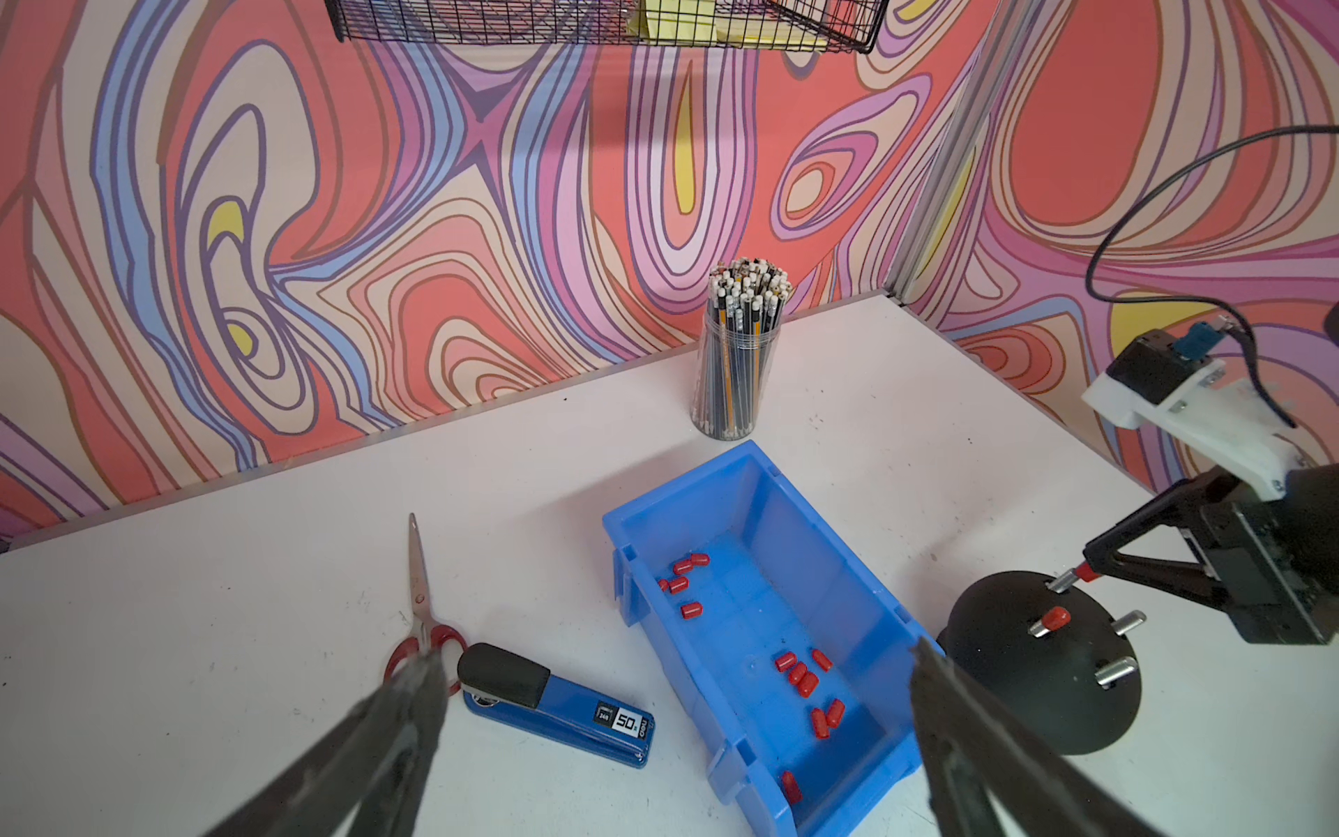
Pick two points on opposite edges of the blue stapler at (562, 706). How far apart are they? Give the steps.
Real span ≈ 14.5 cm
Opposite edges: (457, 671), (652, 736)
Span in the image = √((652 - 457)² + (736 - 671)²) = 206 px
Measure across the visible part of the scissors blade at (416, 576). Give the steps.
Real span ≈ 9.9 cm
Opposite edges: (408, 524), (424, 624)
Span in the image = √((424 - 408)² + (624 - 524)²) = 101 px
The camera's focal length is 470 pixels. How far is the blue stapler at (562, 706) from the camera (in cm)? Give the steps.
Distance = focal length · real span / span in the image = 470 · 14.5 / 206 = 33.1 cm
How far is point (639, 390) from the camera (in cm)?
62.4
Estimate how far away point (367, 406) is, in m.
0.541
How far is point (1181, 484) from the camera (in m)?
0.289
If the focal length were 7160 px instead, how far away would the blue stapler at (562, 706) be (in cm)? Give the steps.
Distance = focal length · real span / span in the image = 7160 · 14.5 / 206 = 504.0 cm
